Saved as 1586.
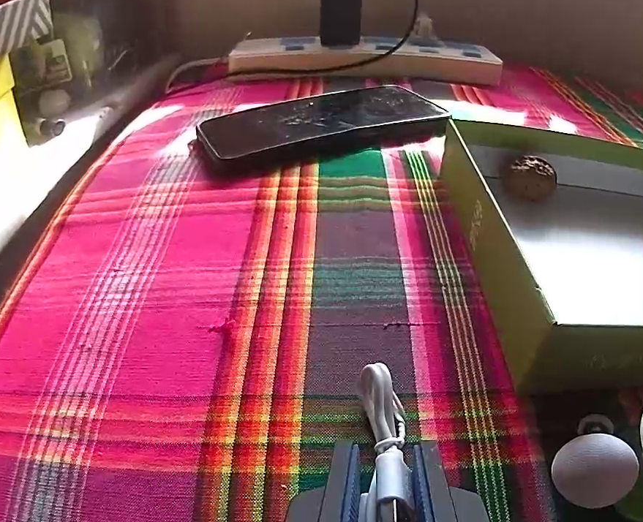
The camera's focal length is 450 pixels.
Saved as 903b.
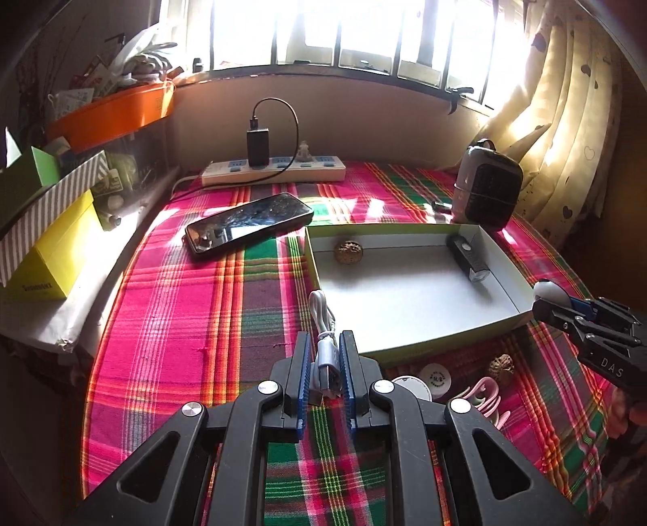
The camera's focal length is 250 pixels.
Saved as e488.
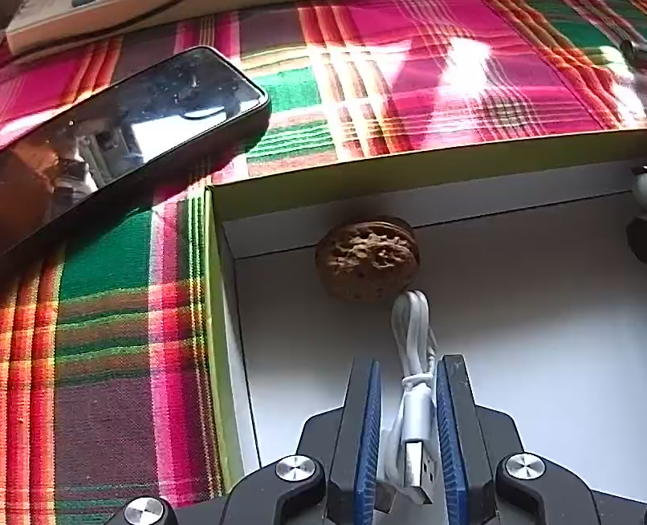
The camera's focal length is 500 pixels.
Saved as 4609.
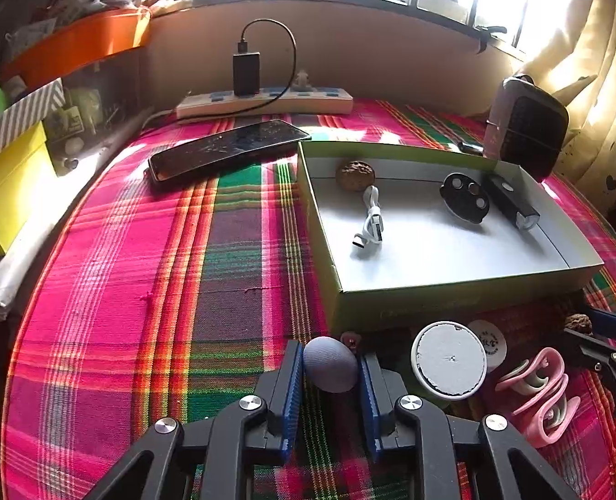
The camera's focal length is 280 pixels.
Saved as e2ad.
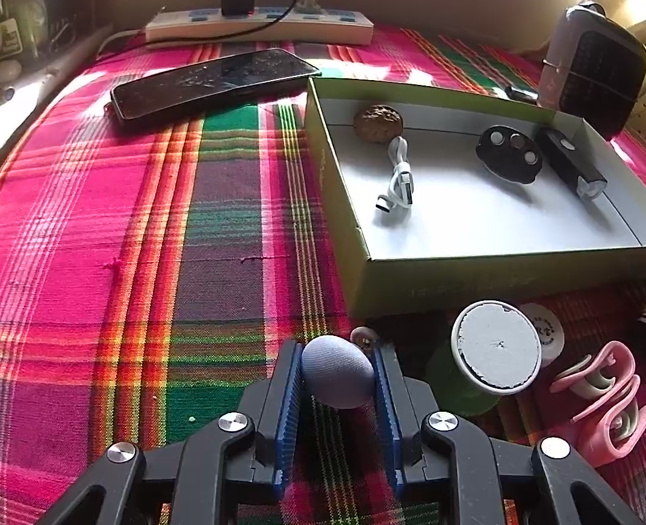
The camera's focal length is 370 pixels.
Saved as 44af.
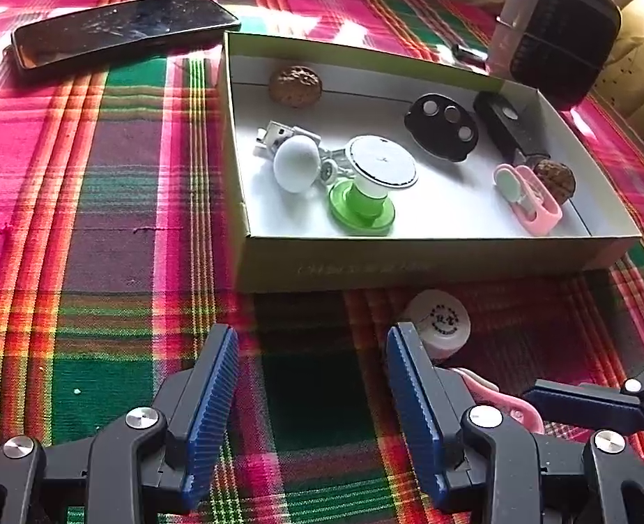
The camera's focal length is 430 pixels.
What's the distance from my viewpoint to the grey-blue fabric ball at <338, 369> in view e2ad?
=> Roughly 10.7 centimetres.
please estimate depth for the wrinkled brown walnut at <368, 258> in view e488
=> Roughly 13.4 centimetres.
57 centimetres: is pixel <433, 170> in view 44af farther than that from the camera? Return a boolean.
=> False
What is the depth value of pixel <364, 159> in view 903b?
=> Roughly 55.8 centimetres.
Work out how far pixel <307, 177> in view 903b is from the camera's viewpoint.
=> Roughly 41.3 centimetres.
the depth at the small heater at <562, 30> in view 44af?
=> Roughly 29.3 centimetres.
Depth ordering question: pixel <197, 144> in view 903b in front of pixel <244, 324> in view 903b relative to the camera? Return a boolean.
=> False
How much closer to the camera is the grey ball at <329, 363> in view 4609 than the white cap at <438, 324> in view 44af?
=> 5.6 centimetres.
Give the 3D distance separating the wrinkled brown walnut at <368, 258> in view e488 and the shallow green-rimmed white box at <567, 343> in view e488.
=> Roughly 6.8 centimetres.
